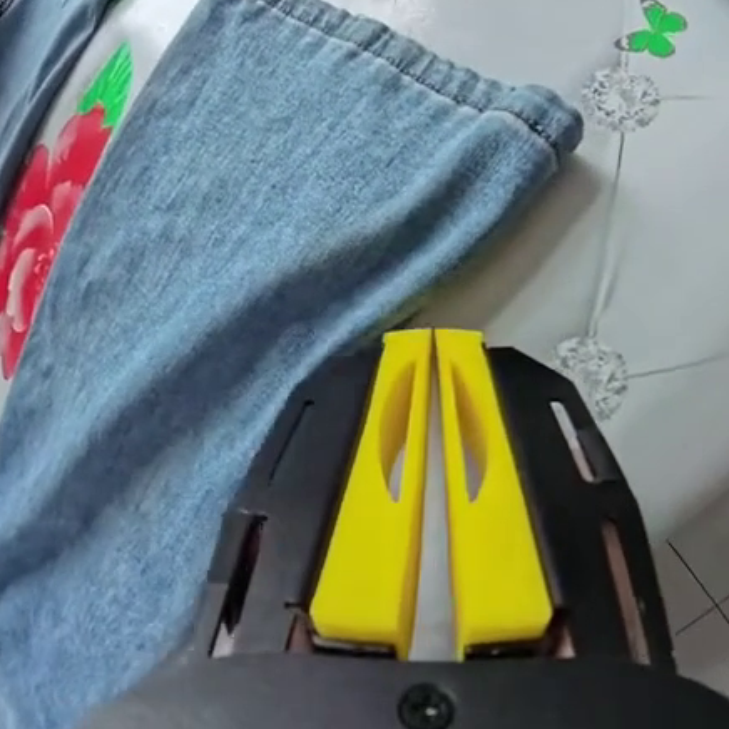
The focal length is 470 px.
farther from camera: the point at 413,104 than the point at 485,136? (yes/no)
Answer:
yes
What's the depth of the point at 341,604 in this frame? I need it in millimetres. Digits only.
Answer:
64
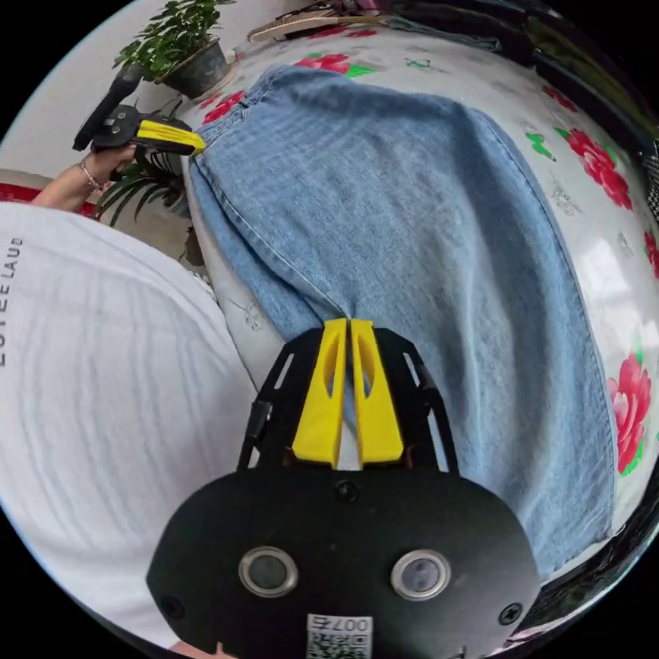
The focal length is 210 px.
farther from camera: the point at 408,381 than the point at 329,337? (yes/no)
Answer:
no
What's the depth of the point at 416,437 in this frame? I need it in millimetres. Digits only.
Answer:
61
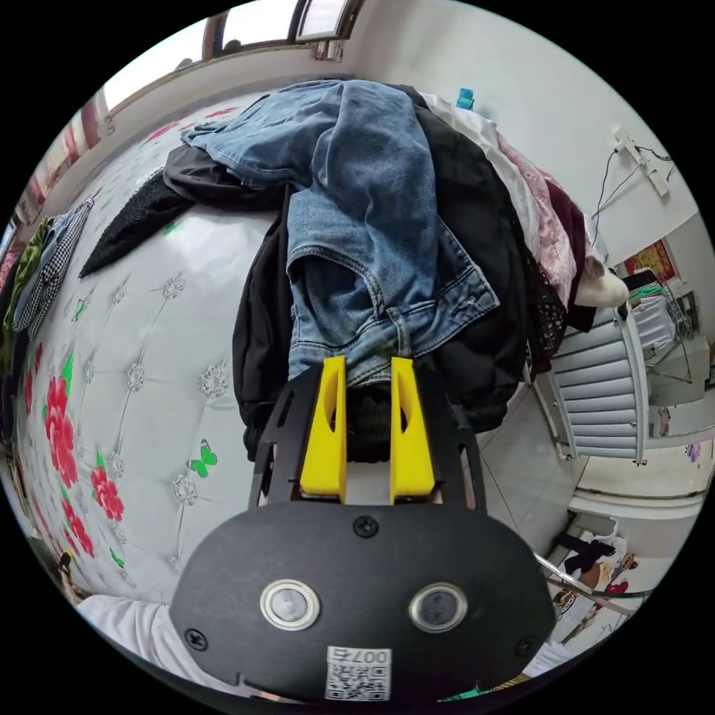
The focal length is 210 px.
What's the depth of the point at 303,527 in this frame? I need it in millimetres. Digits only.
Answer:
44
